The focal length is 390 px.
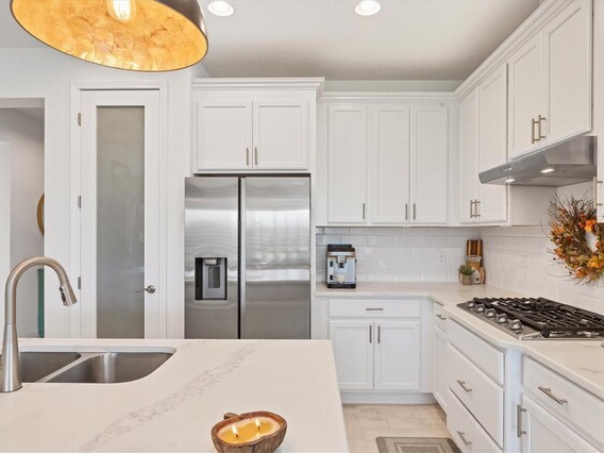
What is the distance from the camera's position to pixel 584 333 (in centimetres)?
169

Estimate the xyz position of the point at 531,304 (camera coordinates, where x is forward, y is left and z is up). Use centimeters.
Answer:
(227, -136, -46)

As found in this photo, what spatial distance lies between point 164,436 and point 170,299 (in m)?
2.09

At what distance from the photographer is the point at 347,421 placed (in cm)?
278

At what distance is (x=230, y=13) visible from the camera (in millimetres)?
2421

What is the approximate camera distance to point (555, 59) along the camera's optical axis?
1.85 meters

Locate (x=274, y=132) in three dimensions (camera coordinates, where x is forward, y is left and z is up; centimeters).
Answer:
(297, 21, 72)

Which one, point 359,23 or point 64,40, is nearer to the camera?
point 64,40

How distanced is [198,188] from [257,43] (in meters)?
1.15

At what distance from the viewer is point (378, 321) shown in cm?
296

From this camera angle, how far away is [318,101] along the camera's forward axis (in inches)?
127

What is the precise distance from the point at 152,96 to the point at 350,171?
5.35 feet

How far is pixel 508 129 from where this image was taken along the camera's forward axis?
2302mm

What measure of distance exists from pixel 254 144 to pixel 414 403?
2.38 m

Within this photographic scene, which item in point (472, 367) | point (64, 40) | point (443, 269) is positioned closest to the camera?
point (64, 40)

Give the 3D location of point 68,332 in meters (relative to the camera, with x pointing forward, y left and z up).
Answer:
(2.92, 1.74, -0.79)

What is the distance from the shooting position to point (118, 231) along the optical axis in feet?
9.51

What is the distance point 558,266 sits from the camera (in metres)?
2.38

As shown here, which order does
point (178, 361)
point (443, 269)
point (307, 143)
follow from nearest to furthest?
point (178, 361) < point (307, 143) < point (443, 269)

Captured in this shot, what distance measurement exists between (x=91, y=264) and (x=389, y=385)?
2.42 metres

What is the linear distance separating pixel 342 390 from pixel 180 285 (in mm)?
1477

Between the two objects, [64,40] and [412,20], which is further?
[412,20]

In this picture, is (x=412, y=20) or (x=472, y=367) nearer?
(x=472, y=367)
